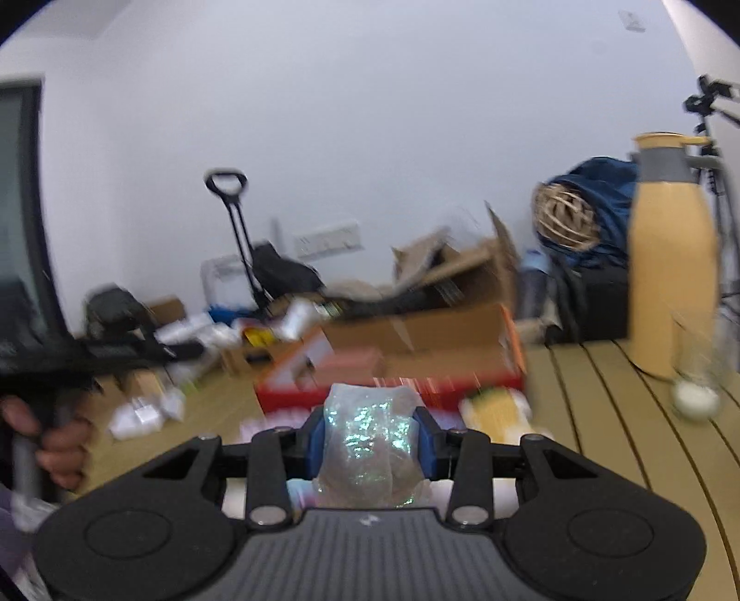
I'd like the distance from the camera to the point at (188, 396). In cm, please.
I'd estimate 63.7 cm.
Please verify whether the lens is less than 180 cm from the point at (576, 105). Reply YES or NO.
YES.
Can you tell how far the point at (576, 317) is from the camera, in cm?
Approximately 48.7 cm.
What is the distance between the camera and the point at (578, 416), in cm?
Close to 33.1 cm.
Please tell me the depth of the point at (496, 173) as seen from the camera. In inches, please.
I'd say 36.8 in.
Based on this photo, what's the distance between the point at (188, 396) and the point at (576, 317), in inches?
I'd say 29.3 in.
